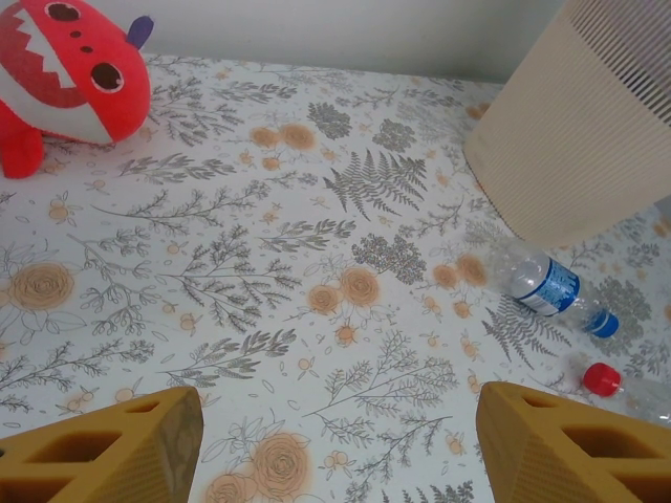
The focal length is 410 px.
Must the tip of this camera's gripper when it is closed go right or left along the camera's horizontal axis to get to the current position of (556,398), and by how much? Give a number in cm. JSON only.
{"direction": "right", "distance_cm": 4.2}

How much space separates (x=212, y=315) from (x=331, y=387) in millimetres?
115

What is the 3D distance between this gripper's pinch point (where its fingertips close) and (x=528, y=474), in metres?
0.04

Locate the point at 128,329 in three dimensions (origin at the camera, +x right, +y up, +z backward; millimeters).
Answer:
(-153, -59, -311)

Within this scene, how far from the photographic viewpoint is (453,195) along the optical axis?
522 mm

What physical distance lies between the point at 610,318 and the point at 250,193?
0.41 meters

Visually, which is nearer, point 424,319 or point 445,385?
point 445,385

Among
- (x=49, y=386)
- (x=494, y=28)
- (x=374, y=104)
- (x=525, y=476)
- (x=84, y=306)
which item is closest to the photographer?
(x=525, y=476)

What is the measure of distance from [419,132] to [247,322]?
367 millimetres

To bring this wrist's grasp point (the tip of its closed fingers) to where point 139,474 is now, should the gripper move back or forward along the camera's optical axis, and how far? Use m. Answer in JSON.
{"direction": "back", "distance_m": 0.026}

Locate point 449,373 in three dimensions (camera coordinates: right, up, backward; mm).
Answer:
(112, -115, -389)

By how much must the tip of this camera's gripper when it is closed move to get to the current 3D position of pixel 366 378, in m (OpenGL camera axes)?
(0.029, -0.075, -0.264)

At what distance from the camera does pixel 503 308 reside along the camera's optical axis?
456 millimetres

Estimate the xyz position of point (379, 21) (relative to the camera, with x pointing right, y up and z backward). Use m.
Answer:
(0.068, 0.325, -0.578)

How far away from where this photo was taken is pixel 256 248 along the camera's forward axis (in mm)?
385

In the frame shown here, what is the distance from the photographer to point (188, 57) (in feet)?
1.58

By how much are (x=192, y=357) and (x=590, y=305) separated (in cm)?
40.1

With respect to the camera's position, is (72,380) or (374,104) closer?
(72,380)

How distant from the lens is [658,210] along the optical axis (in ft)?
2.30

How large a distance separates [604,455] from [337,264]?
13.36 inches

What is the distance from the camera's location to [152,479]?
0.07 meters

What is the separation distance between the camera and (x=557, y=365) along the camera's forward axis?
17.35 inches

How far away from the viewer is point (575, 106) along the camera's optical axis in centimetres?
41.9

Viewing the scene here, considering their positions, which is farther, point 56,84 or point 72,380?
point 56,84

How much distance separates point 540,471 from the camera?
67 mm

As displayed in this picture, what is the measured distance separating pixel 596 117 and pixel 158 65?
1.522ft

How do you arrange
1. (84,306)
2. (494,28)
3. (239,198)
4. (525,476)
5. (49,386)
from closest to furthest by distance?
(525,476) < (49,386) < (84,306) < (239,198) < (494,28)
